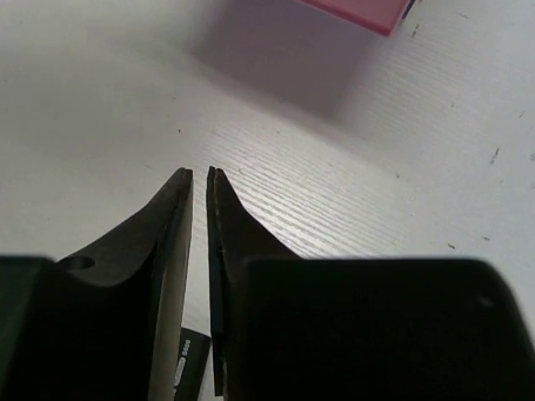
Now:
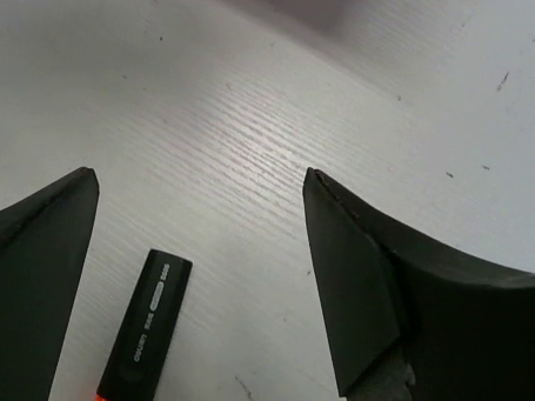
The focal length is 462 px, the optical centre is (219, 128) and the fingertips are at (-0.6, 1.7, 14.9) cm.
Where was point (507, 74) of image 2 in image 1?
[498, 149]
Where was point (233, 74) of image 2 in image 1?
[244, 160]
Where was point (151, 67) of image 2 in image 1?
[170, 156]
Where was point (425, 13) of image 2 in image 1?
[415, 96]
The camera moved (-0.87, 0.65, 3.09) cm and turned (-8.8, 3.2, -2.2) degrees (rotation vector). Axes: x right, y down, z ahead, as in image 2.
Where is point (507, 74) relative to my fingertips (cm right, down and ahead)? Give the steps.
Same point in image 1: (498, 149)
Lens distortion: small
With the camera's turn undone = (498, 149) rotated by (8.8, -3.2, 2.2) degrees = (465, 88)
Disparity in x = 465 − 507 = -42 px
Pixels from centre = 465 − 219 = 246 px
Depth = (focal length × move right − pixels from centre × move ahead) ÷ disparity = (462 × (-0.87) − 246 × 3.09) ÷ (-42) = (-401.94 − 760.14) ÷ (-42) = -1162.08 ÷ (-42) = 27.7 cm
Right of the camera ≈ 17.5 cm
Down from the camera ≈ -3.2 cm
From the fingertips = (right, down, depth) − fingertips = (17.5, -3.2, 27.7) − (-0.6, 1.7, 14.9) = (18.1, -4.9, 12.8) cm
Would closing now pinch that exact spot? no
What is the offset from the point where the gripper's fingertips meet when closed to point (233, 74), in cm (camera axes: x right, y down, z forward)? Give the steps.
Same point in image 1: (244, 160)
Lens distortion: small
With the camera's turn undone = (244, 160) rotated by (8.8, -3.2, 2.2) degrees = (218, 89)
Disparity in x = 218 − 233 = -15 px
Pixels from centre = 218 − 219 = -1 px
Depth = (focal length × move right − pixels from centre × move ahead) ÷ disparity = (462 × (-0.87) − (-1) × 3.09) ÷ (-15) = (-401.94 − (-3.09)) ÷ (-15) = -398.85 ÷ (-15) = 26.6 cm
Right of the camera = (x − centre x) × depth ÷ focal length = (233 − 219) × 26.6 ÷ 462 = 0.8 cm
Down from the camera = (y − centre y) × depth ÷ focal length = (74 − 128) × 26.6 ÷ 462 = -3.1 cm
From the fingertips = (right, down, depth) − fingertips = (0.8, -3.1, 26.6) − (-0.6, 1.7, 14.9) = (1.4, -4.8, 11.7) cm
Would closing now pinch that exact spot? no
